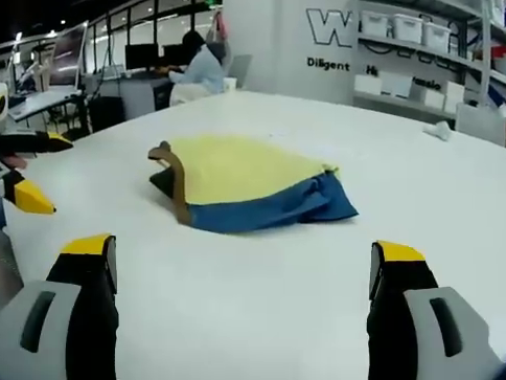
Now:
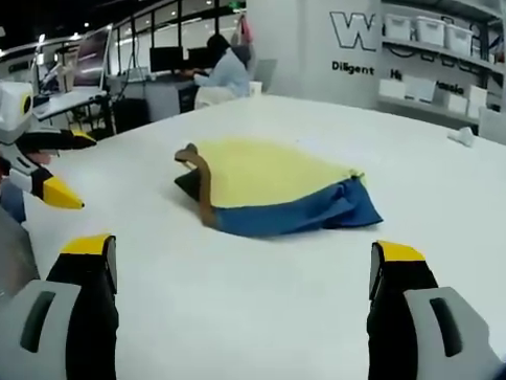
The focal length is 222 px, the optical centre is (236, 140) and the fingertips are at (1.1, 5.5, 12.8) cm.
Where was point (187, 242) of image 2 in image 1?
[164, 239]
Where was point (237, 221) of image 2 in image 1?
[212, 217]
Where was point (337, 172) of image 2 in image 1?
[311, 167]
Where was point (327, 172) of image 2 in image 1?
[301, 167]
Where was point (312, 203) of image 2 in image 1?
[286, 198]
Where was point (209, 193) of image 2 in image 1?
[183, 190]
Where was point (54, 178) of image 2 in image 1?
[26, 181]
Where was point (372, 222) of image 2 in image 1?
[347, 215]
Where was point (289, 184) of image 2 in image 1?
[263, 180]
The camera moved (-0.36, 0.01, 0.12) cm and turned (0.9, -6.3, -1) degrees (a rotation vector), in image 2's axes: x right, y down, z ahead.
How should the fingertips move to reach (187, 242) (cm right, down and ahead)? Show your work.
Same point in image 1: (164, 239)
Lens distortion: too large to triangulate
Estimated depth ≈ 24.4 cm
Right of the camera ≈ -6.0 cm
Down from the camera ≈ 12.3 cm
From the fingertips = (right, down, depth) - fingertips = (-6.0, 12.3, 24.4) - (1.1, 5.5, 12.8) = (-7.1, 6.8, 11.6) cm
Between the fingers? no
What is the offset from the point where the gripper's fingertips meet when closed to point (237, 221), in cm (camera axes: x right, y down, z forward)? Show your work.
Same point in image 1: (212, 217)
Lens distortion: small
With the camera's turn undone = (212, 217) rotated by (-0.9, 6.3, 1) degrees = (235, 220)
Disparity in x = 235 - 237 = -2 px, too small to triangulate
Estimated depth ≈ 28.0 cm
Right of the camera ≈ 0.1 cm
Down from the camera ≈ 10.6 cm
From the fingertips = (right, down, depth) - fingertips = (0.1, 10.6, 28.0) - (1.1, 5.5, 12.8) = (-1.0, 5.1, 15.2) cm
Between the fingers? no
